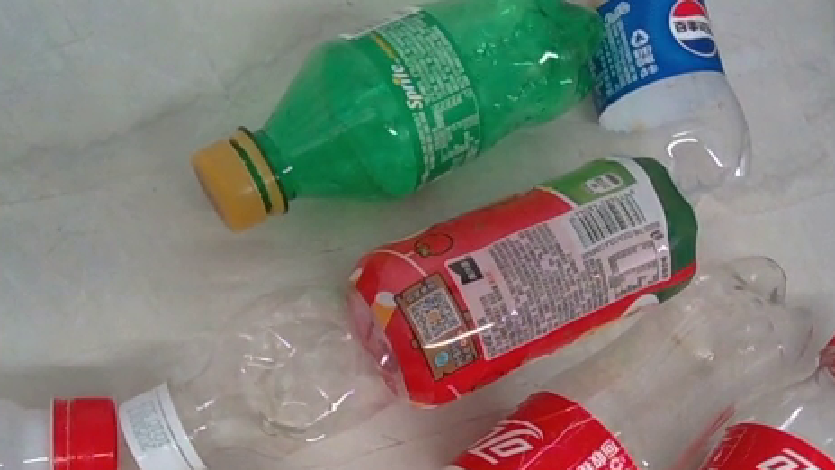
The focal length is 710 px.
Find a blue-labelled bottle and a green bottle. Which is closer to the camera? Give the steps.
Blue-labelled bottle: at (654, 35), depth: about 28.8 cm
Green bottle: at (438, 78), depth: about 24.0 cm
Comparison: 24.0 < 28.8
Closer: green bottle
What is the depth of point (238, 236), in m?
0.27
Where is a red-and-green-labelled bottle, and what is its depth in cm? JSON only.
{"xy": [528, 276], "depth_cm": 23.6}
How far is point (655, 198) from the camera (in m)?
0.25
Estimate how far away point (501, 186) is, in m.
0.31
